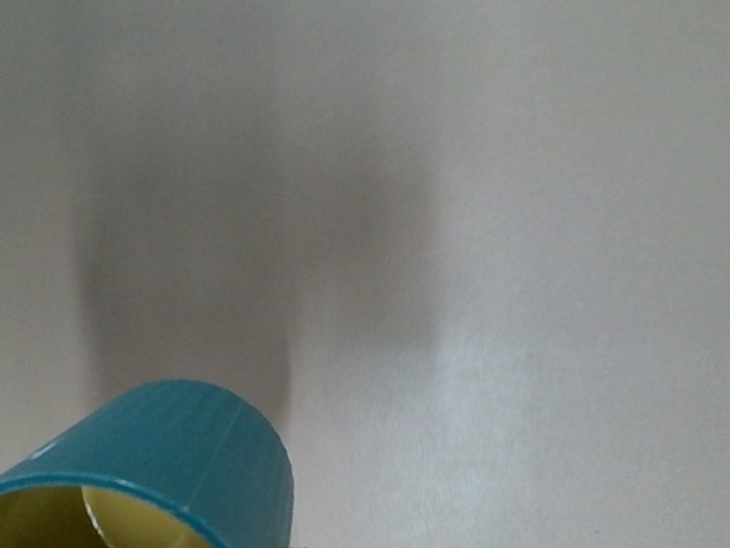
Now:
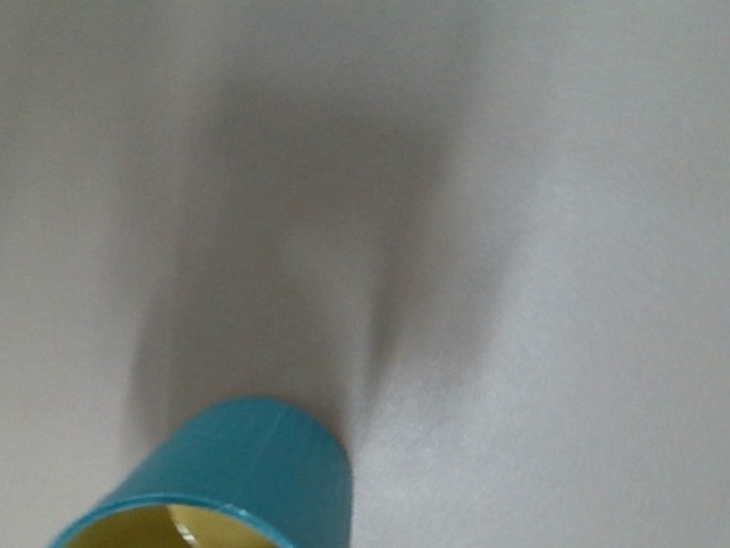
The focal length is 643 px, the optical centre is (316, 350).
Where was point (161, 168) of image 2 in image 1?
[7, 435]
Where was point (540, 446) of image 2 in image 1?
out of view
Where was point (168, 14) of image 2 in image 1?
out of view
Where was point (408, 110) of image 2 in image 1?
[182, 341]
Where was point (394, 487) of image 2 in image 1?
out of view
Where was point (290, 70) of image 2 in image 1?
[82, 335]
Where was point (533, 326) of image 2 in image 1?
[340, 484]
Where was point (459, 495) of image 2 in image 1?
out of view
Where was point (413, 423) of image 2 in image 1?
out of view
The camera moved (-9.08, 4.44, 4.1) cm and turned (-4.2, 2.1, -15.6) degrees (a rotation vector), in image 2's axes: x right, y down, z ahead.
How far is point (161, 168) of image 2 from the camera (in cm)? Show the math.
In image 1: (7, 435)
Lens distortion: small
Corrected for the turn = (7, 435) rotated by (4.2, -2.1, 15.6) degrees = (-27, 299)
Disparity in x = -27 - 161 = -188 px
Pixels from centre = -27 - 316 = -343 px
Depth = (focal length * move right - pixels from centre * move ahead) / disparity = (643 * (-9.08) - (-343) * 4.1) / (-188) = (-5838.44 - (-1406.3)) / (-188) = -4432.14 / (-188) = 23.6 cm
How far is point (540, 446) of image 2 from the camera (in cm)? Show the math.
In image 1: out of view, so can't triangulate
Depth: about 23.9 cm
